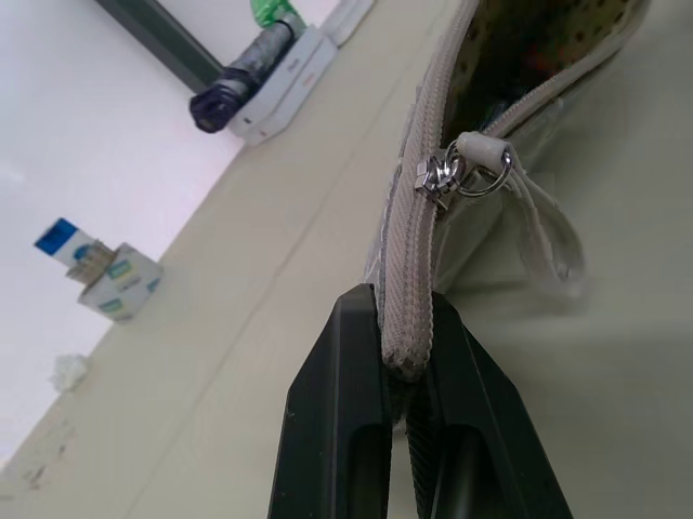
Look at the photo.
The 3D distance between the spot at (258, 329) and the spot at (165, 17) comes to 0.809 meters.
The 3D distance between the spot at (476, 357) and the spot at (432, 191) comes to 0.029 meters.
The 3D distance between the spot at (564, 311) and the spot at (445, 151) comes to 0.077 meters.
From the viewpoint, the spot at (165, 17) is farther than the spot at (258, 329) by approximately 0.548 meters.
Measured from the camera, the spot at (432, 191) is 0.075 meters away.
From the camera, the spot at (564, 311) is more distant than the spot at (386, 374) by 0.065 meters.
